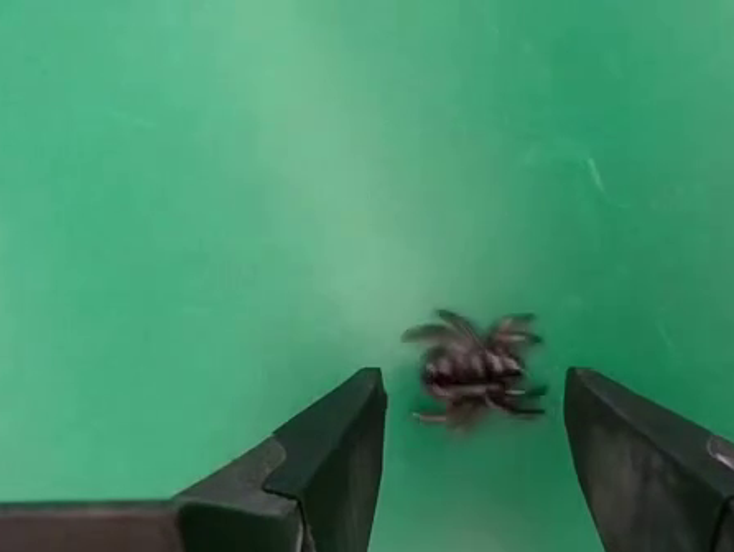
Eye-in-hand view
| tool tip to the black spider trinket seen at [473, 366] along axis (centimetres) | 0.8 |
